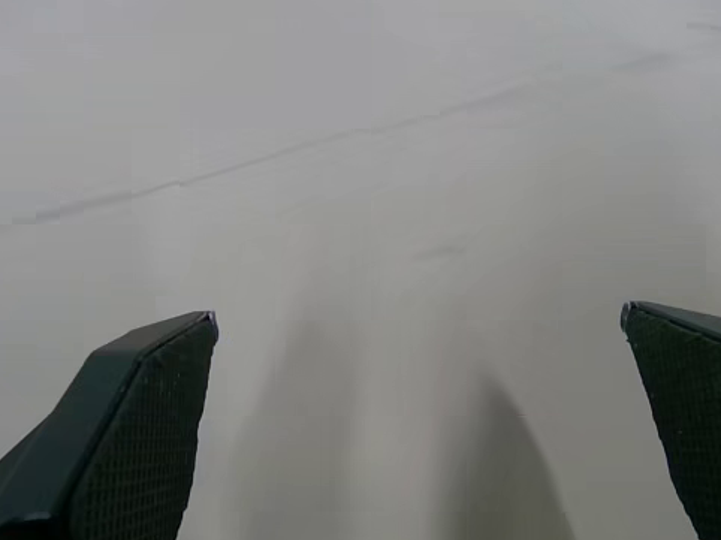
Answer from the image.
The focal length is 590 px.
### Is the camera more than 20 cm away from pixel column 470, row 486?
no

